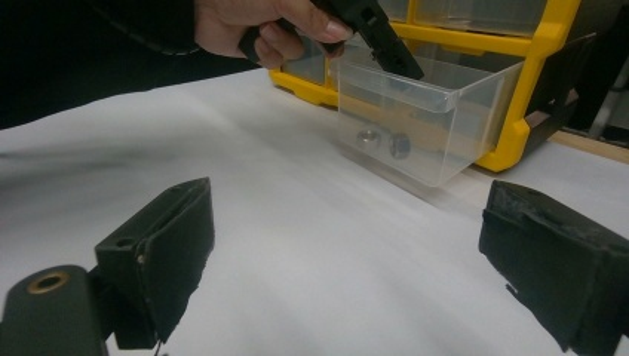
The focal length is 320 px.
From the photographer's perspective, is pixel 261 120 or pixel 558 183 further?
pixel 261 120

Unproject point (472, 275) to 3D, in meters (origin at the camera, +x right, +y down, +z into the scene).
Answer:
(0.102, 0.063, 0.207)

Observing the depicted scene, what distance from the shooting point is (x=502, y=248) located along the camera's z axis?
0.271 ft

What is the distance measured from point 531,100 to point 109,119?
495 millimetres

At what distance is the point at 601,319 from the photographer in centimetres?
6.0

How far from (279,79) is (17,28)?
13.03 inches

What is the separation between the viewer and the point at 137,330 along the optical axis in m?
0.065

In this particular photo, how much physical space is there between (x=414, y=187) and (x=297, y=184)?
0.349 feet

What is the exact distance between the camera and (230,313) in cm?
18.6

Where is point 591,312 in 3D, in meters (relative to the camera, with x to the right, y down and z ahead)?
(0.052, 0.025, 0.060)

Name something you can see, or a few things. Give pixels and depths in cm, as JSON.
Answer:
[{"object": "drawer", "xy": [445, 126], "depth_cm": 22.6}]

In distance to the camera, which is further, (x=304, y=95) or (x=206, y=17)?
(x=304, y=95)

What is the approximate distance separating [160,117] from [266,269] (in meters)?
0.322

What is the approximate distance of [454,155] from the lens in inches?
9.68

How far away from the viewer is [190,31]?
25.1cm

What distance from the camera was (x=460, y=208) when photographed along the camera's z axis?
0.265 metres

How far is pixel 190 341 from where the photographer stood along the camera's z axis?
172 mm

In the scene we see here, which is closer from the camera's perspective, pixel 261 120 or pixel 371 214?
pixel 371 214
